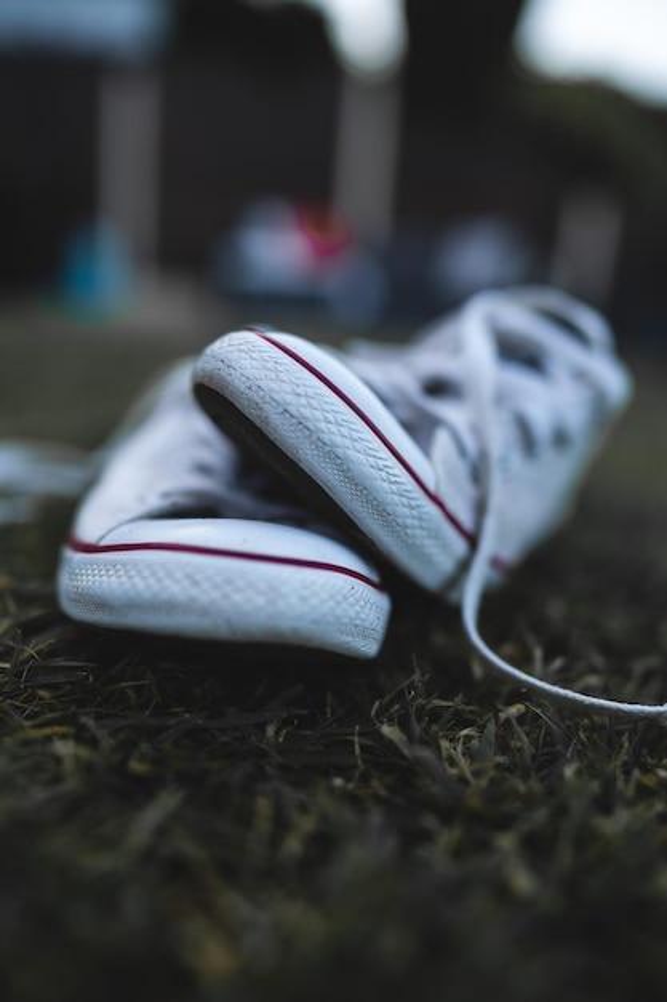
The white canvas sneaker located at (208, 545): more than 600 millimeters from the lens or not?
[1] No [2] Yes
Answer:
1
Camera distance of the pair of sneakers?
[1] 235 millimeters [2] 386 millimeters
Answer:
2
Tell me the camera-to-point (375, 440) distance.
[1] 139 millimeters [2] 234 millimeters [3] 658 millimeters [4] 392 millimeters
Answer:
4
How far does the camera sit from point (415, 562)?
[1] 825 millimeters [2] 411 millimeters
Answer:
2
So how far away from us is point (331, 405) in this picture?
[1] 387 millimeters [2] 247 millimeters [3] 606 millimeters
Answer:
1
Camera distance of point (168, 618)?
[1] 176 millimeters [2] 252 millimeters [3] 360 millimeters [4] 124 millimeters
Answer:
3
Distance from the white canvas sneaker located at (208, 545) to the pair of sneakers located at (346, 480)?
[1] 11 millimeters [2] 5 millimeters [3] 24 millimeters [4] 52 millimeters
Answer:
4
